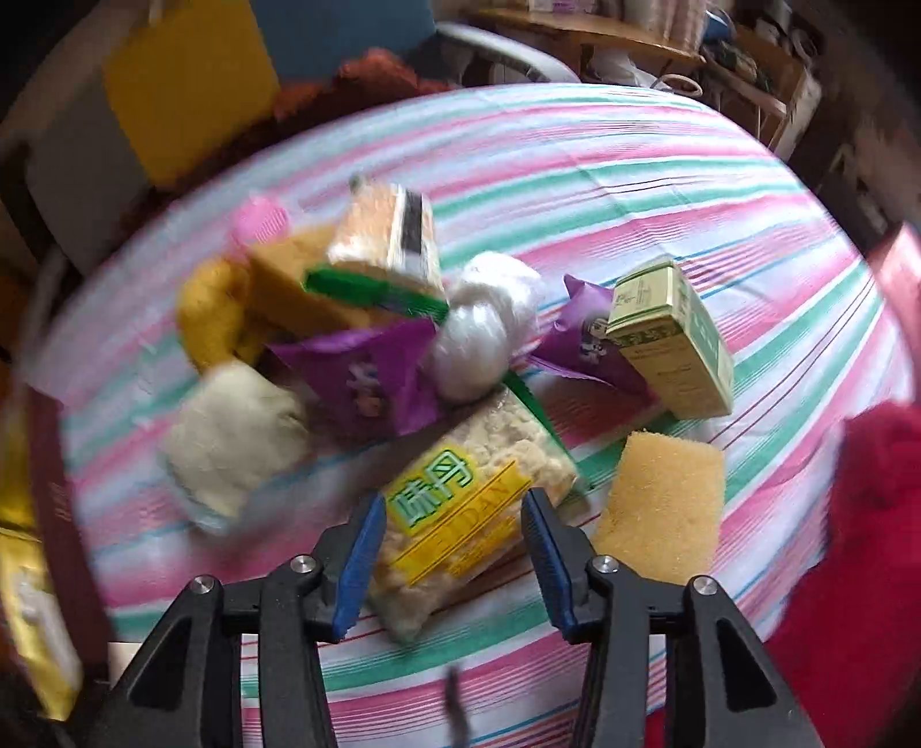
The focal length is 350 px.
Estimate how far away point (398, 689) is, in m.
0.124
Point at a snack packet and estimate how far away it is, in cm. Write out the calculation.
Location: (455, 502)
Edge pixels: (409, 466), (495, 560)
Size in pixels = sqrt((495 - 409)**2 + (560 - 466)**2) = 127 px
True size ~ 4.9 cm
Distance = focal length * true size / size in pixels = 350 * 4.9 / 127 = 13.5 cm
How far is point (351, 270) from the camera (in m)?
0.138
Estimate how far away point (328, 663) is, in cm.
12.9
